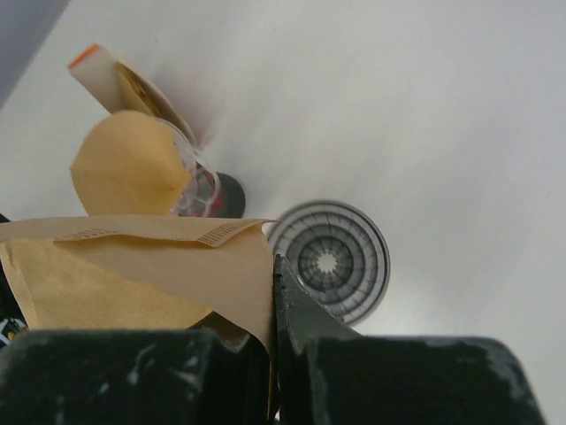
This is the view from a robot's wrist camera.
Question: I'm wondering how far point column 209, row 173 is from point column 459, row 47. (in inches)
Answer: 15.7 in

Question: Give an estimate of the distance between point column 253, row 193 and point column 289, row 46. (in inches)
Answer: 9.1 in

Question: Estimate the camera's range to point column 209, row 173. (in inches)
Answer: 15.2 in

